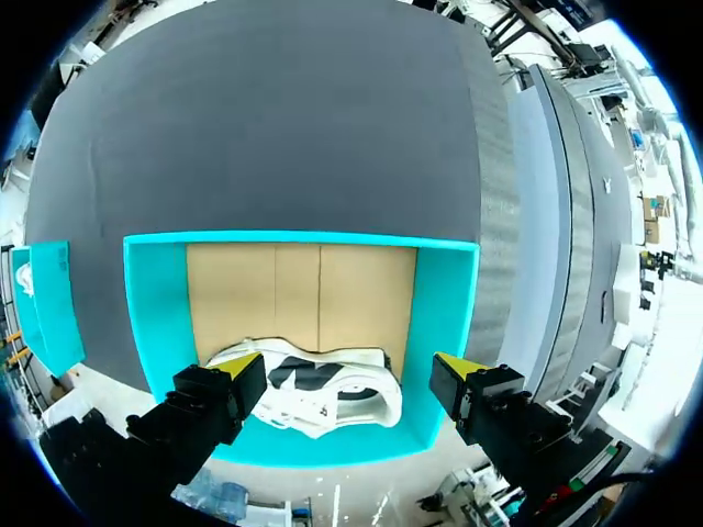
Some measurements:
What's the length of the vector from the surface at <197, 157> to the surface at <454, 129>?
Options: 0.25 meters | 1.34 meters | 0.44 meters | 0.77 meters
0.44 meters
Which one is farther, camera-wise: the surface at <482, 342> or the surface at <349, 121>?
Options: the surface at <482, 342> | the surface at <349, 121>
the surface at <482, 342>
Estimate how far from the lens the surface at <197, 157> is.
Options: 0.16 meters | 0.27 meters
0.27 meters
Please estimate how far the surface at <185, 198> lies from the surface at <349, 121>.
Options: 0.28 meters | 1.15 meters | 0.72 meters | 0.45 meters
0.28 meters
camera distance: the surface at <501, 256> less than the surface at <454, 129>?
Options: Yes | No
No
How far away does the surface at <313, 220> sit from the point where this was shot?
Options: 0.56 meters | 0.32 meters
0.32 meters
